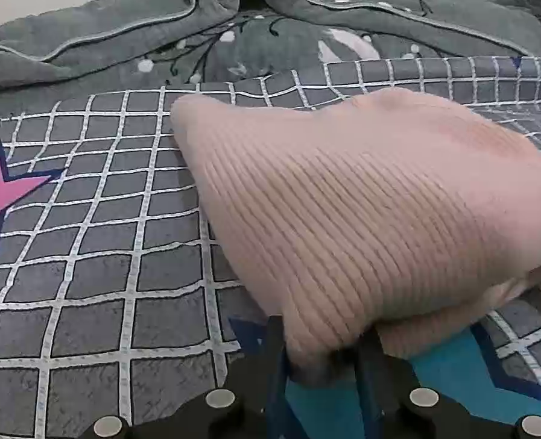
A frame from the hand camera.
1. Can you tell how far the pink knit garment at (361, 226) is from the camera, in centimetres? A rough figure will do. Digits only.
12
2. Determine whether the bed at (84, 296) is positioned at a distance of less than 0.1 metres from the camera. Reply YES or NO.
NO
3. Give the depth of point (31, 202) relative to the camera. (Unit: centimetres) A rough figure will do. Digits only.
26
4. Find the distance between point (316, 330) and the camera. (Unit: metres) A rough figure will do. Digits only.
0.10
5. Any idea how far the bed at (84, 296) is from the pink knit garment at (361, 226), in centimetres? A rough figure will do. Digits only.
15
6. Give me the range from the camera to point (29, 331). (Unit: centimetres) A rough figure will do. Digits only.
15
